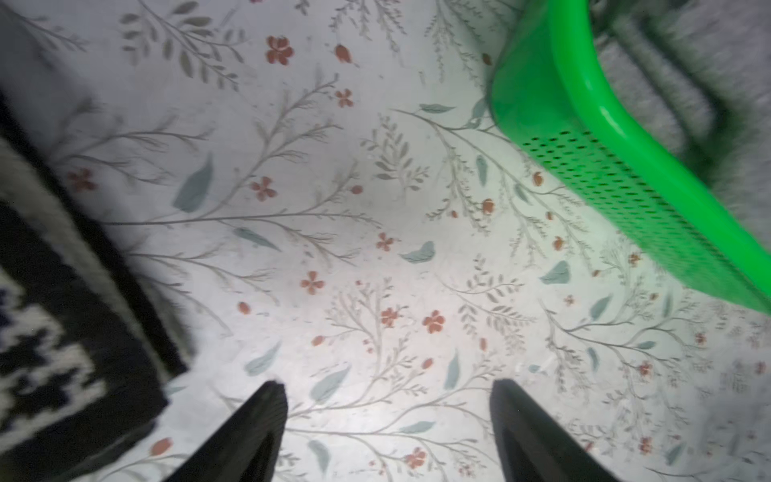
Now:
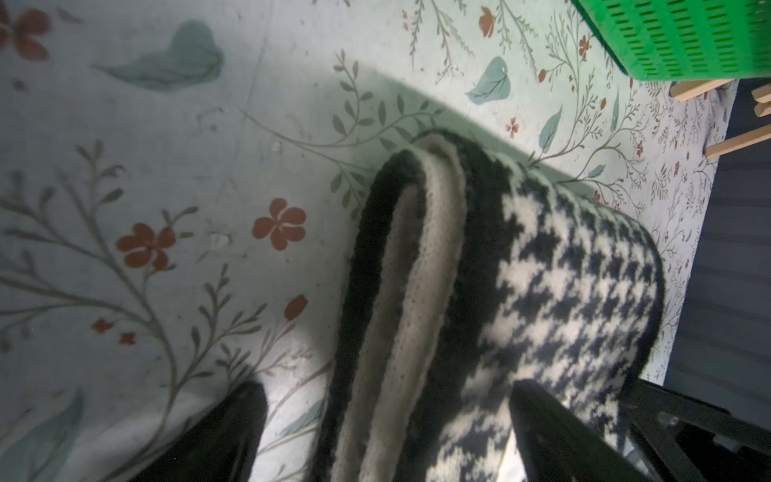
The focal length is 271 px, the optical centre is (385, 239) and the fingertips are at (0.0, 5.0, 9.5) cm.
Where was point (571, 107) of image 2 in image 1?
[620, 295]
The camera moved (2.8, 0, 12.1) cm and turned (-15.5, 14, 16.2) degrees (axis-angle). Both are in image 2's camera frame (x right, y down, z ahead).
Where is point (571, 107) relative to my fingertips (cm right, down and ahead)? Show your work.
Match in image 1: (620, 295)
Lens distortion: small, but non-square pixels can throw off triangulation
Depth by eye ≈ 17.7 cm
Right of the camera ≈ 12.2 cm
Down from the camera ≈ -8.1 cm
From the fingertips = (right, down, depth) − fingertips = (12.2, -8.1, 17.7) − (0.0, 5.0, 9.5) = (12.2, -13.1, 8.2) cm
Between the fingers? no
